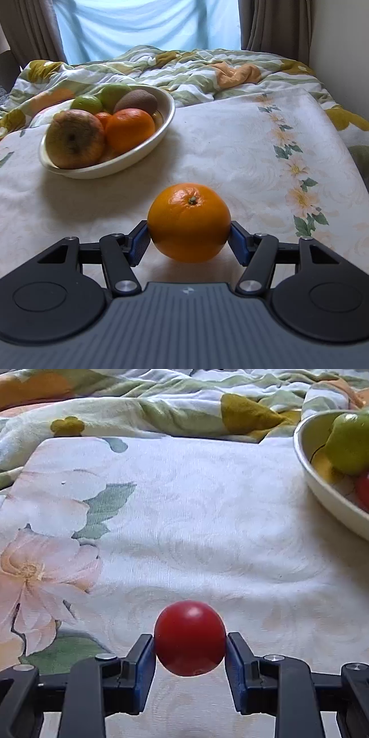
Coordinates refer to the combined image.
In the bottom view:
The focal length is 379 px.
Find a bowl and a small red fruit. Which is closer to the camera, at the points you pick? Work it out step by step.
Bowl: at (354, 520), depth ≈ 23.3 cm
Small red fruit: at (189, 637), depth ≈ 13.4 cm
Compare the depths: 13.4 < 23.3
Closer: small red fruit
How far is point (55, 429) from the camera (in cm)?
62.1
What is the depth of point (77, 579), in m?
0.222
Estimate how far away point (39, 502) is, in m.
0.269
